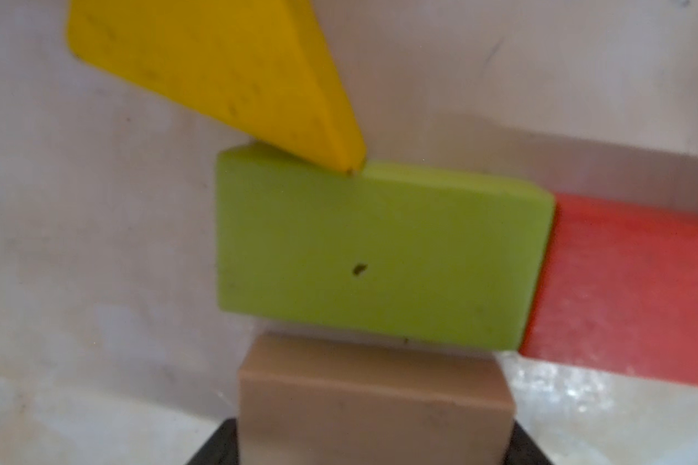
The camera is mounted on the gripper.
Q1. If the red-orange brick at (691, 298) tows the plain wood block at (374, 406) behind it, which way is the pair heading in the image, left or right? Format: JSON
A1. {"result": "right"}

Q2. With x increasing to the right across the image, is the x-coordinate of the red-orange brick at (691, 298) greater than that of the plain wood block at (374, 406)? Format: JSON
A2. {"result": "yes"}

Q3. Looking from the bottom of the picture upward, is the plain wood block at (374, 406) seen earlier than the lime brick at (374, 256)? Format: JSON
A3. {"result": "yes"}

